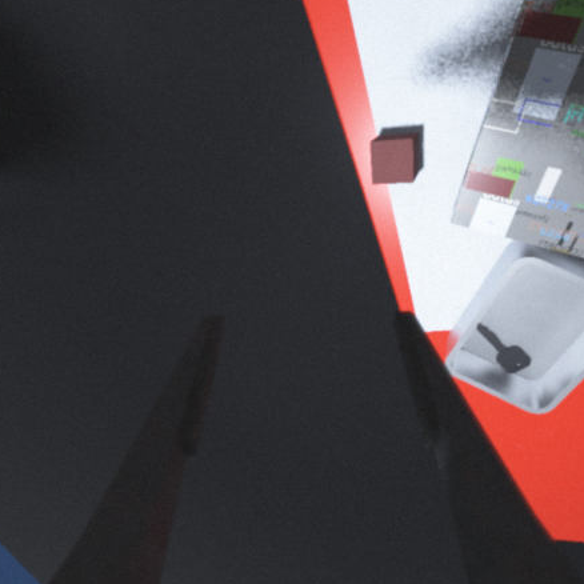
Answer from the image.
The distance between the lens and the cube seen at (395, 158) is 25 centimetres.
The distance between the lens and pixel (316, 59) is 94 centimetres.
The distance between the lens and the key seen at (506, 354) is 30 centimetres.
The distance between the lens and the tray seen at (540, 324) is 28 centimetres.
